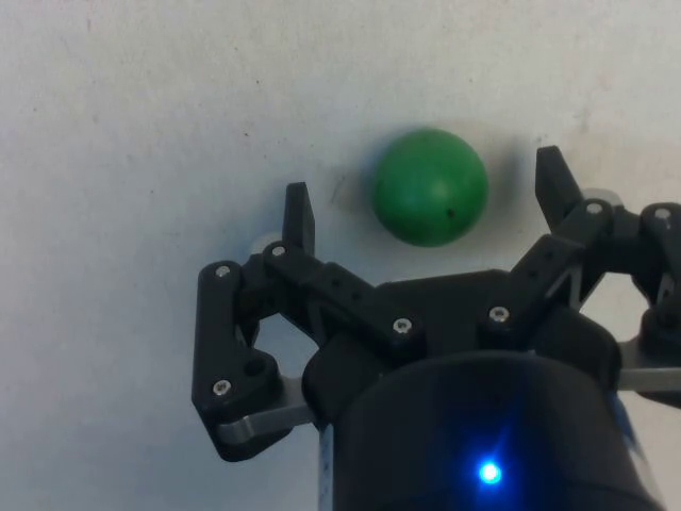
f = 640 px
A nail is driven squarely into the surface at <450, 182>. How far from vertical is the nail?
35 degrees
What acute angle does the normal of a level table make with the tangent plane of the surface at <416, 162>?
33 degrees
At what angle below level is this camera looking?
53 degrees
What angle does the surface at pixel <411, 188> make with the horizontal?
36 degrees
